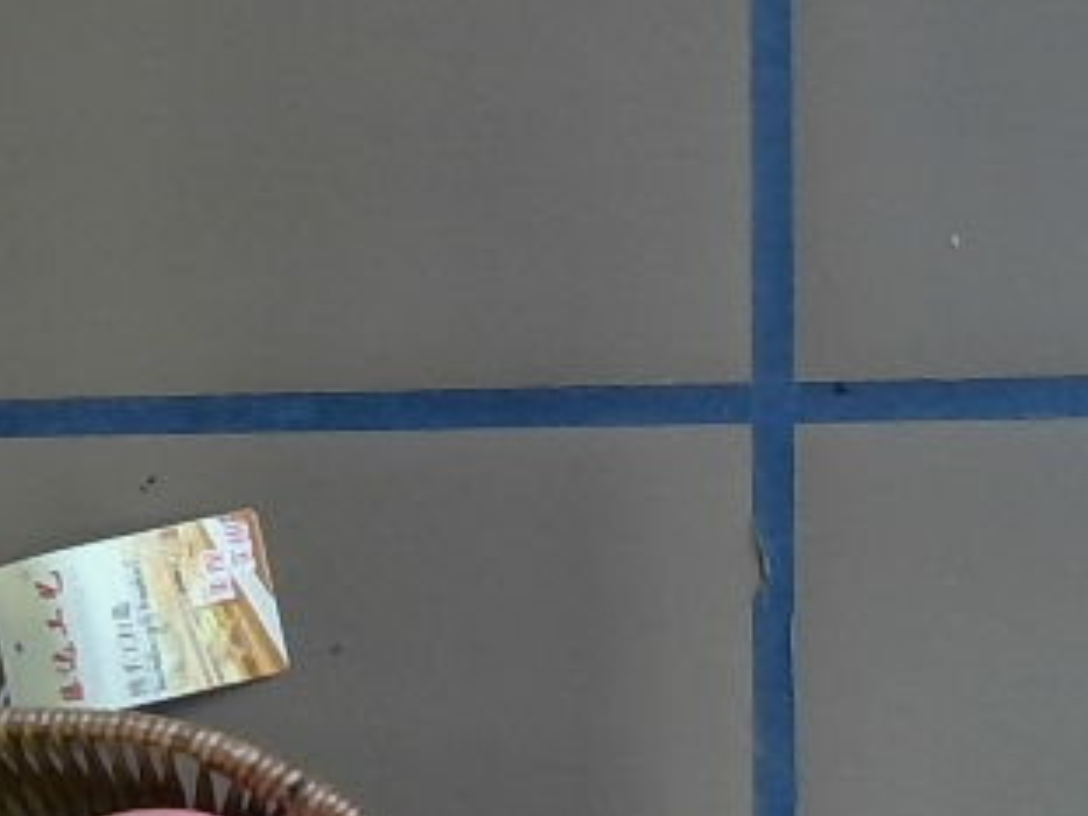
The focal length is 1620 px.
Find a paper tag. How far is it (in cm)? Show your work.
Location: (155, 614)
Endpoints: (1, 649), (271, 589)
Size in pixels = √((271 - 1)² + (649 - 589)²) = 277 px
True size ≈ 7.0 cm
Depth = focal length · true size / size in pixels = 1620 · 7.0 / 277 = 40.9 cm
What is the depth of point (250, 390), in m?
0.41
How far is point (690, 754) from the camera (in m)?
0.39
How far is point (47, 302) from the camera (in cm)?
41.9
